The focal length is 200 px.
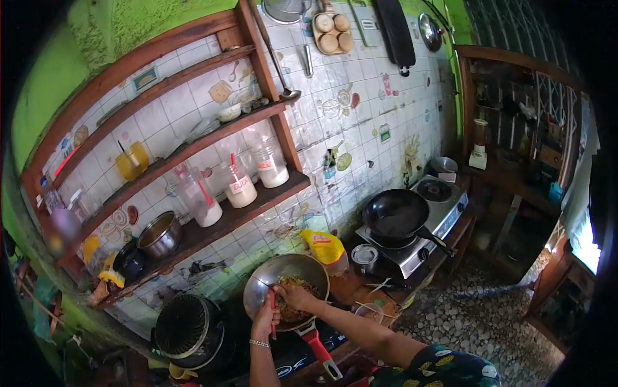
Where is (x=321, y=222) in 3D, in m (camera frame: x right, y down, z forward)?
(0.083, 0.107, 0.923)

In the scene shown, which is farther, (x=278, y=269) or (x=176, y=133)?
(x=278, y=269)

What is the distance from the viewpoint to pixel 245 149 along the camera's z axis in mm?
626

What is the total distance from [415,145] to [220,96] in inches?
44.85

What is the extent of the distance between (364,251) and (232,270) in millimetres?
600

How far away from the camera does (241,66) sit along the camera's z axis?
506 millimetres

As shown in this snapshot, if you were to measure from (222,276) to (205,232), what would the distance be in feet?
1.11

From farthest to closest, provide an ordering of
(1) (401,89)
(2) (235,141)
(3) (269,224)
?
(1) (401,89) → (3) (269,224) → (2) (235,141)

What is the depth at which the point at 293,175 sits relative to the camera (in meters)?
0.62

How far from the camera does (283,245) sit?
0.87 metres

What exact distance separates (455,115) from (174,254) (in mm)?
2183

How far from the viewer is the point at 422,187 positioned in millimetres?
1061

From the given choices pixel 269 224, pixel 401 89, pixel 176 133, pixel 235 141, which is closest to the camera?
pixel 176 133

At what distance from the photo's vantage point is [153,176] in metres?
0.38

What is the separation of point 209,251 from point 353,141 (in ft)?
2.51

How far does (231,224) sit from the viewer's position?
533 mm

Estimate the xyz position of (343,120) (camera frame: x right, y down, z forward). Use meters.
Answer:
(0.165, -0.332, 0.775)

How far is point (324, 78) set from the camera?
26.10 inches

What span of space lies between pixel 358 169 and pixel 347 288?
1.868 feet

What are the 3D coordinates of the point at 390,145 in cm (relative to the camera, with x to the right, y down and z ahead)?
(47.4, -29.7, 98.3)

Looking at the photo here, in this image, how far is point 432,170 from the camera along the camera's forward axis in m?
1.18

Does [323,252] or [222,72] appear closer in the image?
[222,72]

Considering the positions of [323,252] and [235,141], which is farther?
[323,252]
